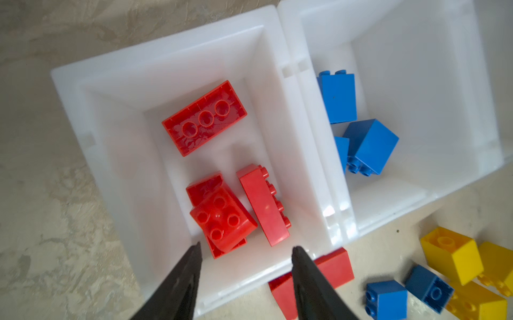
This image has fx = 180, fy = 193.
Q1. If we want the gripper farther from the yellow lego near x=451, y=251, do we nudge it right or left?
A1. left

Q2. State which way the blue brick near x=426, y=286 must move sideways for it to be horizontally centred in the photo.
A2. left

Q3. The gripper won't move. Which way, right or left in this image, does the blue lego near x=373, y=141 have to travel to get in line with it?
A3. left

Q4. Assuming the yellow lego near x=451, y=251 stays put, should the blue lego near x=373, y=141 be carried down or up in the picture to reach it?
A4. down

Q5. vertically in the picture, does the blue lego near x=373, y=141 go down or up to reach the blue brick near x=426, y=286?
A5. down

